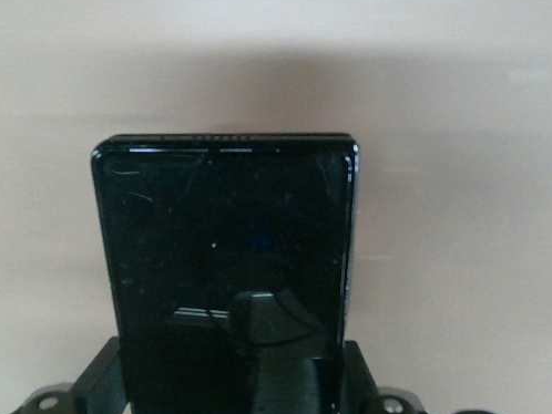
The spot at (491, 68) from the slim black phone at pixel (227, 276), distance? Round it. Don't use digits.
Answer: thirteen centimetres
Depth estimate for the slim black phone at pixel (227, 276), please. Round it. Don't use digits.
Answer: thirteen centimetres
Report the depth difference of the spot at (521, 373) with respect to the spot at (491, 68). Round it. Don't use digits.
Answer: five centimetres
Find the depth of the spot at (527, 179). Round it. Don't use digits.
Answer: eighteen centimetres
Not the pixel distance, the real one: how far is the spot at (521, 373) from the spot at (504, 180)? Round it. Don't use digits.
Answer: eleven centimetres
Is the spot at (120, 332) in front of the spot at (504, 180), as seen from the camera?
Answer: yes
Can you tell how much farther the camera is from the spot at (165, 29) than from the spot at (227, 378)? Round it. Don't use digits.
Answer: three centimetres
I'm wondering how far the spot at (227, 378) is from the spot at (165, 29). Round it. Don't use digits.
Answer: thirteen centimetres
